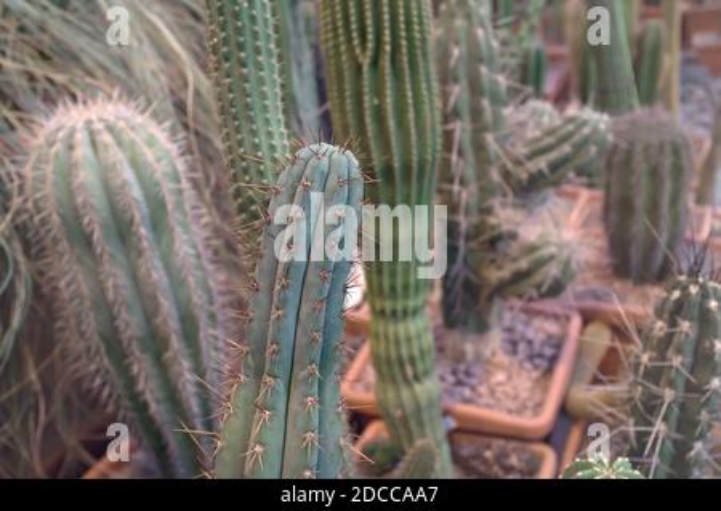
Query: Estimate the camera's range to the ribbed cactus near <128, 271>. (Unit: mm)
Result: About 951 mm
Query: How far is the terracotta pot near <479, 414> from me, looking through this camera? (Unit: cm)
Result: About 111.6 cm
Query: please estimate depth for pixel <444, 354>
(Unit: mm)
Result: About 1196 mm
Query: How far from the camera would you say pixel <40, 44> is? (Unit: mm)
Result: About 1085 mm
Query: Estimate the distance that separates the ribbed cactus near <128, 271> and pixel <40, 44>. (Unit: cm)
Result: About 25.5 cm
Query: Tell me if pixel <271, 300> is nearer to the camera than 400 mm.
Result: No
